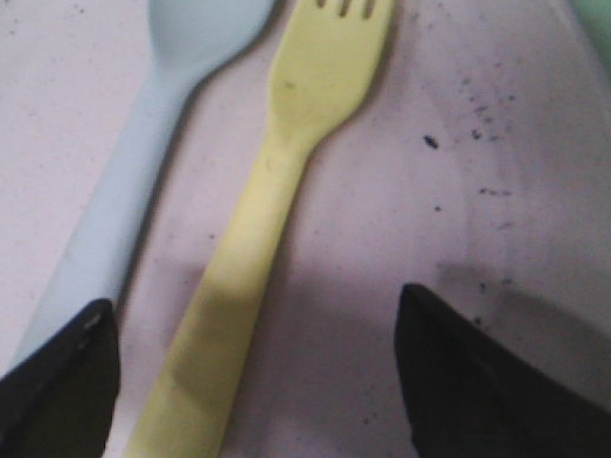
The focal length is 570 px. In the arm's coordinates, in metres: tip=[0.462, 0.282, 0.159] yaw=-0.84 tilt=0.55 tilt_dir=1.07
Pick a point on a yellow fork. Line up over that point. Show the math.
Yellow fork: pixel (328, 54)
Going straight down, the gripper lands at: (286, 323)
Offset right in the image ~ 0.013 m
Offset up in the image ~ 0.067 m
Image right, in the arm's axes = (cos(yaw), sin(yaw)) = (cos(-0.84), sin(-0.84)) = (0.667, -0.745)
Image up, in the arm's axes = (-sin(yaw), cos(yaw)) = (0.745, 0.667)
Move = offset right * image right + offset up * image up = 0.013 * (0.667, -0.745) + 0.067 * (0.745, 0.667) = (0.059, 0.035) m
Target = tip + move = (0.462, 0.282) + (0.059, 0.035) = (0.521, 0.317) m
Length of the move = sqrt(0.059**2 + 0.035**2) = 0.069 m
Lined up before the move (within 0.02 m)? 0.069 >= 0.02, so no
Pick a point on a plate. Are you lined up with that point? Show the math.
Plate: pixel (473, 182)
Going straight down, the gripper lands at: (286, 323)
Offset right in the image ~ 0.046 m
Offset up in the image ~ 0.033 m
Image right, in the arm's axes = (cos(yaw), sin(yaw)) = (cos(-0.84), sin(-0.84)) = (0.667, -0.745)
Image up, in the arm's axes = (-sin(yaw), cos(yaw)) = (0.745, 0.667)
Move = offset right * image right + offset up * image up = 0.046 * (0.667, -0.745) + 0.033 * (0.745, 0.667) = (0.055, -0.012) m
Target = tip + move = (0.462, 0.282) + (0.055, -0.012) = (0.517, 0.270) m
Length of the move = sqrt(0.055**2 + (-0.012)**2) = 0.056 m
Lined up (within 0.02 m)? 0.056 >= 0.02, so no
